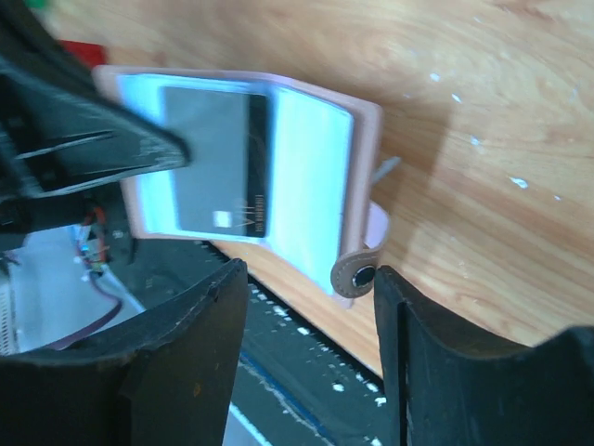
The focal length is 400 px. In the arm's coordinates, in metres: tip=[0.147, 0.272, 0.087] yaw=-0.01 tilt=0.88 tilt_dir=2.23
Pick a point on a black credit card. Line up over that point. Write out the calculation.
Black credit card: at (218, 120)
Going straight down, the gripper lands at: (403, 228)
Gap right in the picture ≈ -0.079 m
Gap up in the picture ≈ 0.056 m
Picture right, in the arm's axes = (cos(yaw), sin(yaw)) = (cos(-0.01), sin(-0.01)) = (1.000, -0.010)
Picture up, in the arm's axes = (-sin(yaw), cos(yaw)) = (0.010, 1.000)
Move = gap right × picture right + gap up × picture up = -0.079 × (1.000, -0.010) + 0.056 × (0.010, 1.000) = (-0.078, 0.057) m
New position = tip + move = (0.147, 0.272) + (-0.078, 0.057) = (0.069, 0.329) m
Distance to move = √((-0.078)² + 0.057²) = 0.097 m
Already lined up (within 0.02 m)? 0.097 ≥ 0.02, so no
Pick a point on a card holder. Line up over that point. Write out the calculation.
Card holder: at (366, 218)
Going straight down, the gripper lands at: (403, 228)
Gap right in the picture ≈ -0.002 m
Gap up in the picture ≈ 0.011 m
Picture right, in the arm's axes = (cos(yaw), sin(yaw)) = (cos(-0.01), sin(-0.01)) = (1.000, -0.010)
Picture up, in the arm's axes = (-sin(yaw), cos(yaw)) = (0.010, 1.000)
Move = gap right × picture right + gap up × picture up = -0.002 × (1.000, -0.010) + 0.011 × (0.010, 1.000) = (-0.002, 0.011) m
New position = tip + move = (0.147, 0.272) + (-0.002, 0.011) = (0.145, 0.283) m
Distance to move = √((-0.002)² + 0.011²) = 0.011 m
Already lined up (within 0.02 m)? 0.011 < 0.02, so yes
